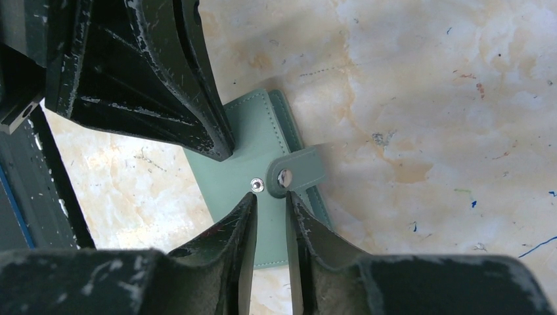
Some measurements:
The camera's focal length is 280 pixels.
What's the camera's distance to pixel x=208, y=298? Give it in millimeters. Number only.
51
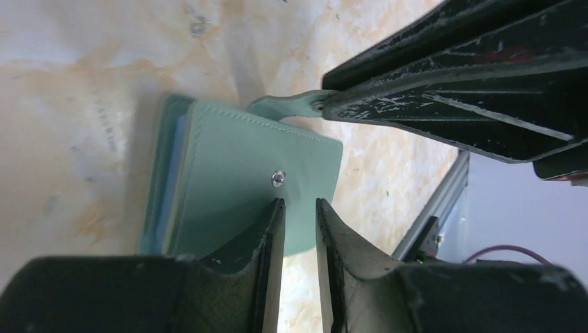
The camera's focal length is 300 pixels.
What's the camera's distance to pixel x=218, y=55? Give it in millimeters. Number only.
137
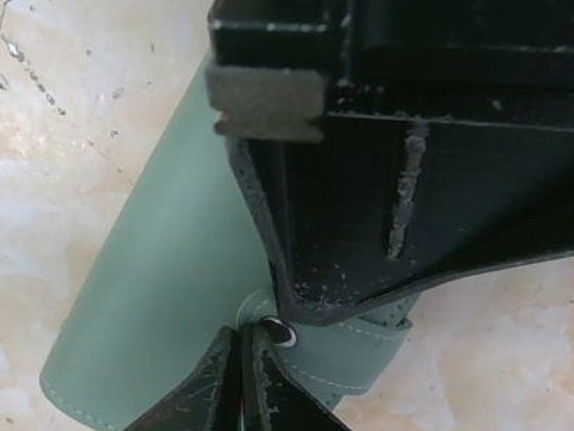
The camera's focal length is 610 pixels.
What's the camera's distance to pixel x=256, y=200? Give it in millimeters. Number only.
91
